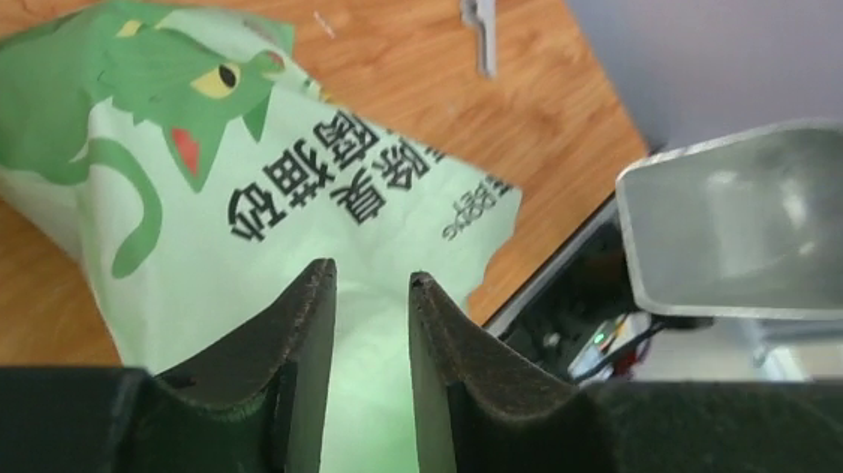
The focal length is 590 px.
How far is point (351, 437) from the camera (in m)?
0.205
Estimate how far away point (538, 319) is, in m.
0.541
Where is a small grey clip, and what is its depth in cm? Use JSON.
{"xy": [478, 5], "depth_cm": 62.1}
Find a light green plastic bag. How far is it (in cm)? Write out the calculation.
Position in the image: (159, 133)
Edge pixels: (118, 349), (327, 104)
Span in pixels = √((327 - 118)² + (349 - 104)²) = 322 px
Physical span ≈ 14.8 cm
Depth = focal length · physical span / span in pixels = 590 · 14.8 / 322 = 27.1 cm
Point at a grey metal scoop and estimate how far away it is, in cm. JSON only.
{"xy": [731, 222], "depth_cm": 26.3}
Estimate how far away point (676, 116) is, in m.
0.755
